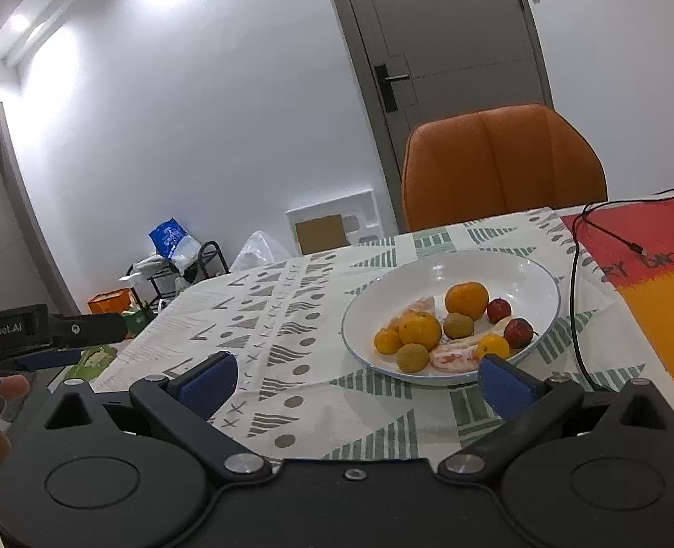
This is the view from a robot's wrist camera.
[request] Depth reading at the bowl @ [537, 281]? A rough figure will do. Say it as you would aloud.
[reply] thirty-three centimetres
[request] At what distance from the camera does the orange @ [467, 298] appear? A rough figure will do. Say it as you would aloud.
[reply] thirty-four centimetres
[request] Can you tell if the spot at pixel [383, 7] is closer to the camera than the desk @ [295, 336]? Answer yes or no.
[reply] no
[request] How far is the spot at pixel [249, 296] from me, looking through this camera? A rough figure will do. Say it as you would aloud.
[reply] fifty-nine centimetres
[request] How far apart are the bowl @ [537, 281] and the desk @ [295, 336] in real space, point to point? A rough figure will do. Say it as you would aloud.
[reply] twenty-seven centimetres
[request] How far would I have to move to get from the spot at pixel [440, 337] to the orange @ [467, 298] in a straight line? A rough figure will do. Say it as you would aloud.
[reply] five centimetres
